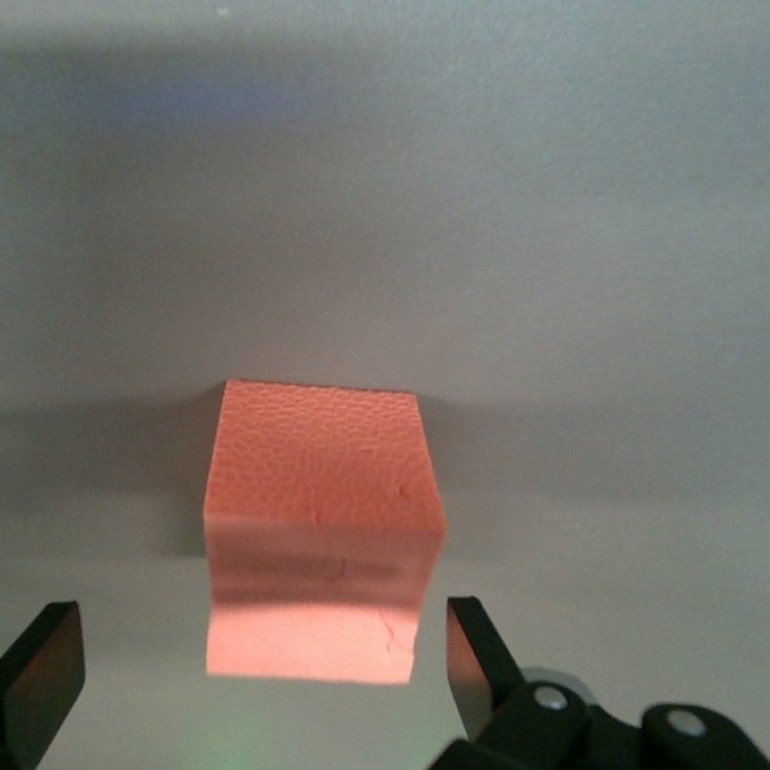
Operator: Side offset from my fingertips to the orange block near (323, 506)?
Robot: Right 1.4 cm.
